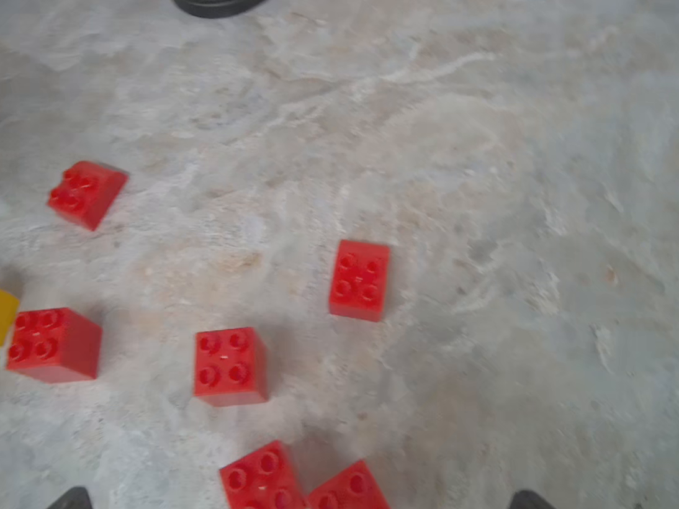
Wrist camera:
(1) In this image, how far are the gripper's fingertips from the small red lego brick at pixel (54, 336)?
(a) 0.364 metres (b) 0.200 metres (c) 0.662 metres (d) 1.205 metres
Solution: (b) 0.200 metres
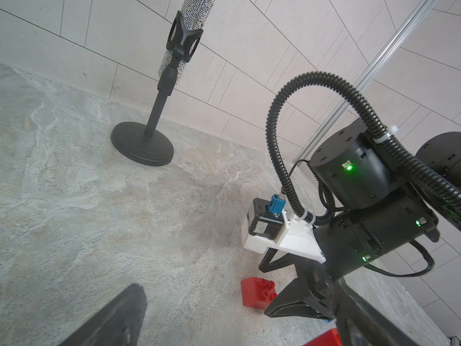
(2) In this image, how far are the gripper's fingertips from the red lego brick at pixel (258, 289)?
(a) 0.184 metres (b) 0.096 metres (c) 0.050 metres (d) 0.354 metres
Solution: (a) 0.184 metres
